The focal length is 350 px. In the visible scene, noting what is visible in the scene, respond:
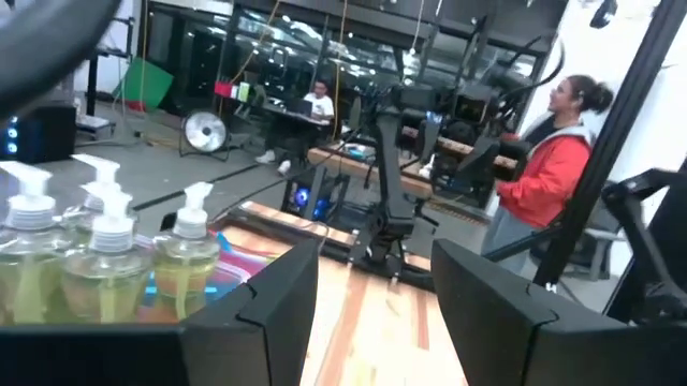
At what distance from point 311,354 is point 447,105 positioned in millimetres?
429

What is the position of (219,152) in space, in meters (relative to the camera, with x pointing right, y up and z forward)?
(-1.662, 0.576, 4.572)

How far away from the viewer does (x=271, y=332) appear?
0.200ft

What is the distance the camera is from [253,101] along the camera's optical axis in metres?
4.584

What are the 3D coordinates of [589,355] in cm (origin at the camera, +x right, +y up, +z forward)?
(3.3, -2.2, 4.6)

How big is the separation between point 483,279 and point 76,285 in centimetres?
32.0

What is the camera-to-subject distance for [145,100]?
4337 millimetres

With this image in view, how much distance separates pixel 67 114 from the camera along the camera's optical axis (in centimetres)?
292.6

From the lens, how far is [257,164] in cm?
458.0

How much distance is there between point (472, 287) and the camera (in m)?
0.079

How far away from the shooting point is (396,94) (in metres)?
0.577

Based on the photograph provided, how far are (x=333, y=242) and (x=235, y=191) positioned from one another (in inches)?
111.58

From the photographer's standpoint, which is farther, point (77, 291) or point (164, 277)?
point (164, 277)

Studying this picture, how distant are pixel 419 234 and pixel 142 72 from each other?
3853mm

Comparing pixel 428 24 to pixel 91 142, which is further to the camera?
pixel 428 24

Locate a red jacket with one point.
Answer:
(542, 171)

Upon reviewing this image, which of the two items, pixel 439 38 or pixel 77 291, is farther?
pixel 439 38

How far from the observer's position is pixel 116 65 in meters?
4.106
